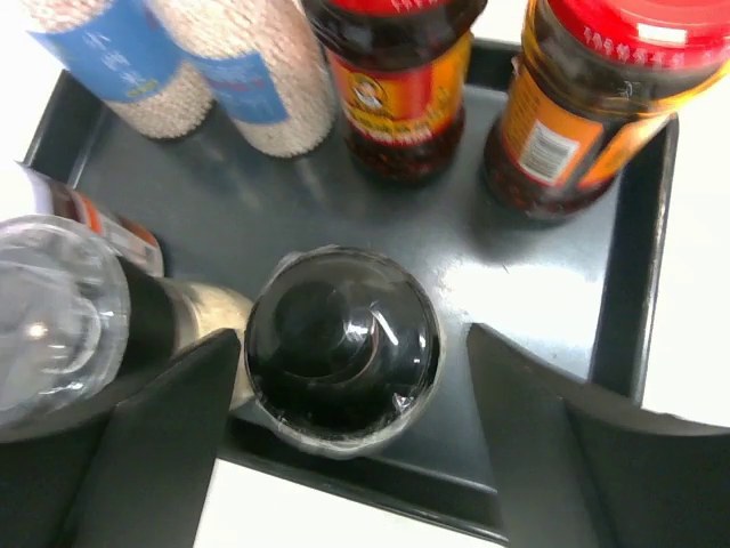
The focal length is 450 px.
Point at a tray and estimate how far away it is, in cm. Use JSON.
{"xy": [568, 290], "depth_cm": 22.9}
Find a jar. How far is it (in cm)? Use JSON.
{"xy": [607, 67], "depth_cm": 12.4}
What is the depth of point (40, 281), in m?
0.107
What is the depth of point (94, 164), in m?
0.276
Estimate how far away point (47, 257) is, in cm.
11.0
